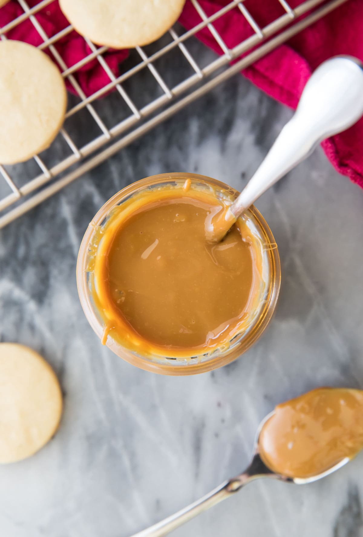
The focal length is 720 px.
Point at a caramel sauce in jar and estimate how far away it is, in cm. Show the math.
Position in the image: (177, 275)
Opposite edges: (87, 234), (267, 319)
Apparent span = sqrt((267 - 87)^2 + (319 - 234)^2) = 199 px
Real span ≈ 7.5 cm
Distance from the camera = focal length * real span / apparent span = 720 * 7.5 / 199 = 27.1 cm
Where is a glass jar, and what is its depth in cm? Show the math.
Position in the image: (215, 353)
Opposite edges: (89, 224), (265, 327)
Apparent span = sqrt((265 - 89)^2 + (327 - 224)^2) = 204 px
Real span ≈ 7.7 cm
Distance from the camera = focal length * real span / apparent span = 720 * 7.7 / 204 = 27.2 cm
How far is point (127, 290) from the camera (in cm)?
26.7
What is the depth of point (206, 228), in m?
0.27
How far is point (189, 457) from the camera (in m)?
0.29
